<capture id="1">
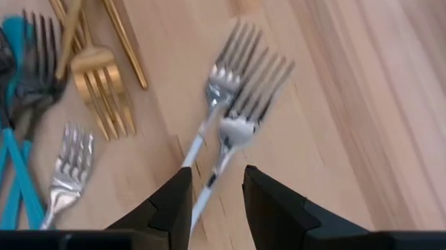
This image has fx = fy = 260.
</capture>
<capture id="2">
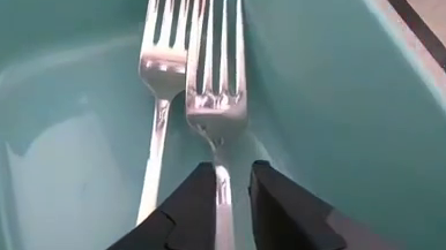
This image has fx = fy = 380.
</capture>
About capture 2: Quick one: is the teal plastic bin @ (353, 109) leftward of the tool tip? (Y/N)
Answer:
N
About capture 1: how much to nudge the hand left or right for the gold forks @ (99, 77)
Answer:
Around 69 millimeters to the left.
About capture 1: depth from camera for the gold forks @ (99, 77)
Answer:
The depth is 156 millimeters.
